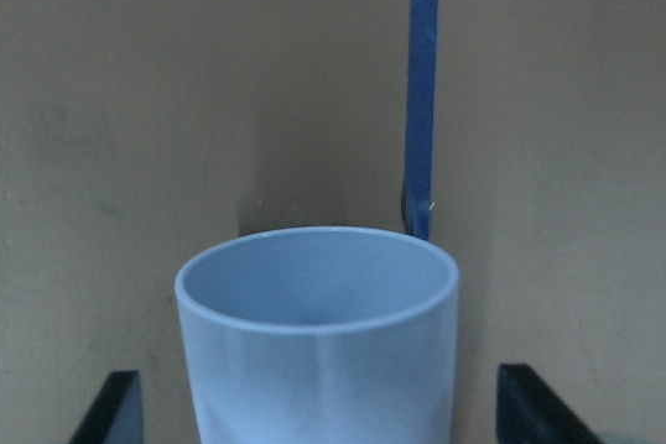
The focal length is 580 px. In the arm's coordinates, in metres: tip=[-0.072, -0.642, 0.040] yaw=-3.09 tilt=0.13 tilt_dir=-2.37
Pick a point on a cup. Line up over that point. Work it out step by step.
Cup: pixel (364, 375)
Where the gripper would land: (315, 379)
Gap right in the picture ≈ 0.008 m
Gap up in the picture ≈ 0.011 m
Picture right, in the arm's axes = (cos(yaw), sin(yaw)) = (cos(-3.09), sin(-3.09)) = (-0.999, -0.052)
Picture up, in the arm's axes = (-sin(yaw), cos(yaw)) = (0.052, -0.999)
Move = gap right × picture right + gap up × picture up = 0.008 × (-0.999, -0.052) + 0.011 × (0.052, -0.999) = (-0.007, -0.011) m
Goal = tip + move = (-0.072, -0.642) + (-0.007, -0.011) = (-0.079, -0.653) m
Length of the move = √((-0.007)² + (-0.011)²) = 0.013 m
Lined up before the move (within 0.02 m)? 0.013 < 0.02, so yes
